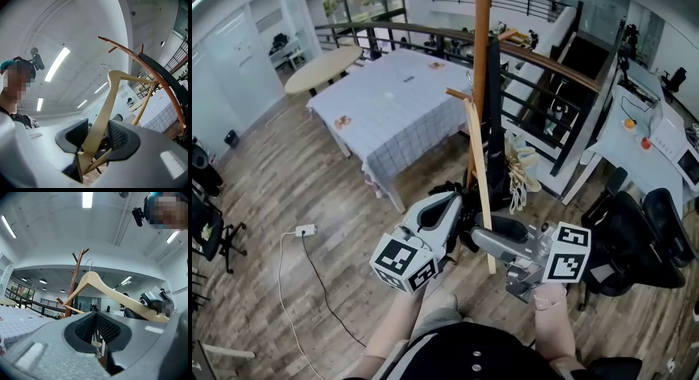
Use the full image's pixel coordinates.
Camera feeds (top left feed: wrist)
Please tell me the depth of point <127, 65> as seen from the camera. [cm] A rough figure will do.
In this image, the depth of point <127, 65> is roughly 187 cm.
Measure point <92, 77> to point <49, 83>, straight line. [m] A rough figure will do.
From point <92, 77> to point <49, 83> it is 2.62 m.
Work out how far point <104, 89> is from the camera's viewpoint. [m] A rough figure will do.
Point <104, 89> lies at roughly 4.89 m from the camera.
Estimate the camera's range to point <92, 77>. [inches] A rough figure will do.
From where the picture was taken, point <92, 77> is about 147 in away.
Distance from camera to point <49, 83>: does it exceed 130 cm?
yes
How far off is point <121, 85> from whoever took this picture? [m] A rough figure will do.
The z-distance from the camera to point <121, 85> is 4.33 m.
